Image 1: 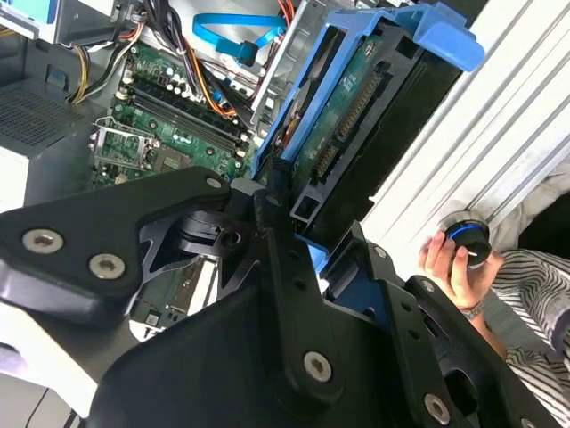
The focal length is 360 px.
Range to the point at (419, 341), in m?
0.082
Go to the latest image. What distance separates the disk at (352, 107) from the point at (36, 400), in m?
1.658
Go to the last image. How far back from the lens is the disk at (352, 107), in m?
0.111
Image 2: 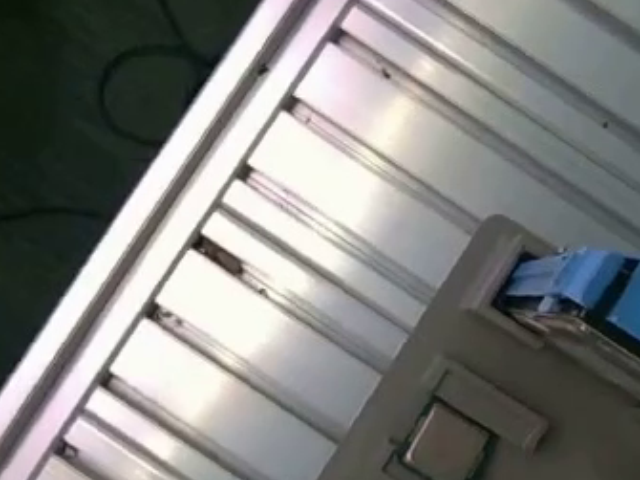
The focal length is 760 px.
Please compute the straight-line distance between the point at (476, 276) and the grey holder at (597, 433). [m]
0.094
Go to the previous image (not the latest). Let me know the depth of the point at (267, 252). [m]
0.089
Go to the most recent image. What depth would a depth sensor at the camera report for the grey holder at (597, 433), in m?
0.342
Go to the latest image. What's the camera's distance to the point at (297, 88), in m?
0.374
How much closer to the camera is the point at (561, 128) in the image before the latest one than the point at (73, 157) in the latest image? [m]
0.821
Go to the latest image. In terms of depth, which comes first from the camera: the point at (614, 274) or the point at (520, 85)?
point at (614, 274)
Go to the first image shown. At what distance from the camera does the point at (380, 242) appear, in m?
0.532
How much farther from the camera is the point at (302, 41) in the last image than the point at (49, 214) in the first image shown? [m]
0.305
